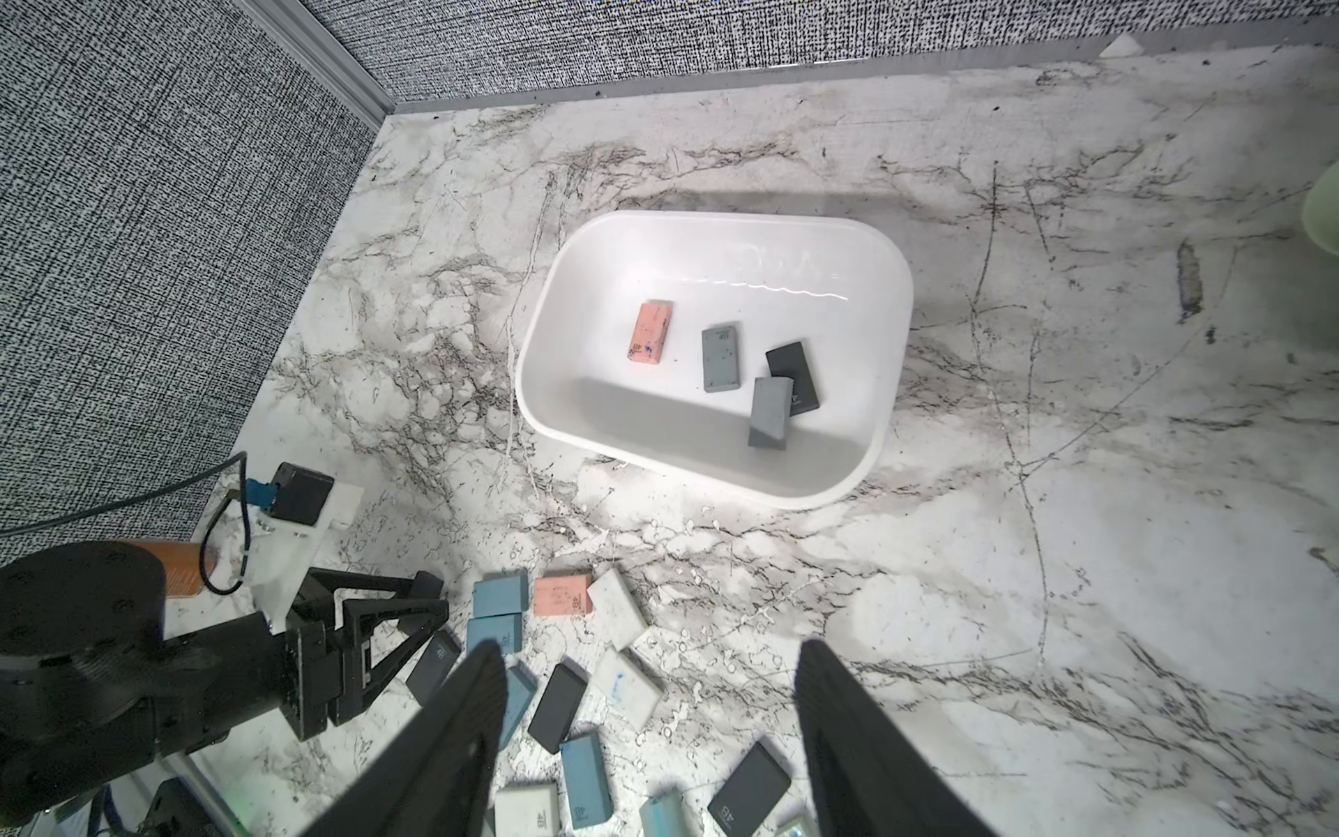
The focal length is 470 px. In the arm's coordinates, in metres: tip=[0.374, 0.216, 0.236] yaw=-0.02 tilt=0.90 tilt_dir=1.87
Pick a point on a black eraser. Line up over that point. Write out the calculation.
Black eraser: at (788, 364)
Spot straight below the gripper: (788, 627)
Error right in the image ≈ 0.018 m
Error up in the image ≈ 0.156 m
Image right, in the arm's axes = (cos(yaw), sin(yaw)) = (cos(-0.02), sin(-0.02)) = (1.000, -0.020)
Image up, in the arm's axes = (-sin(yaw), cos(yaw)) = (0.020, 1.000)
Move = error right × image right + error up × image up = 0.018 × (1.000, -0.020) + 0.156 × (0.020, 1.000) = (0.021, 0.156) m
Goal = tip + move = (0.374, 0.216) + (0.021, 0.156) = (0.395, 0.372) m
Length of the move = √(0.021² + 0.156²) = 0.157 m
Already lined up (within 0.02 m)? 0.157 ≥ 0.02, so no
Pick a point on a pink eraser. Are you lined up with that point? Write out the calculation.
Pink eraser: at (653, 318)
Spot straight below the gripper: (788, 627)
Error right in the image ≈ -0.083 m
Error up in the image ≈ 0.211 m
Image right, in the arm's axes = (cos(yaw), sin(yaw)) = (cos(-0.02), sin(-0.02)) = (1.000, -0.020)
Image up, in the arm's axes = (-sin(yaw), cos(yaw)) = (0.020, 1.000)
Move = error right × image right + error up × image up = -0.083 × (1.000, -0.020) + 0.211 × (0.020, 1.000) = (-0.079, 0.213) m
Goal = tip + move = (0.374, 0.216) + (-0.079, 0.213) = (0.295, 0.429) m
Length of the move = √((-0.079)² + 0.213²) = 0.227 m
Lined up (within 0.02 m)? 0.227 ≥ 0.02, so no
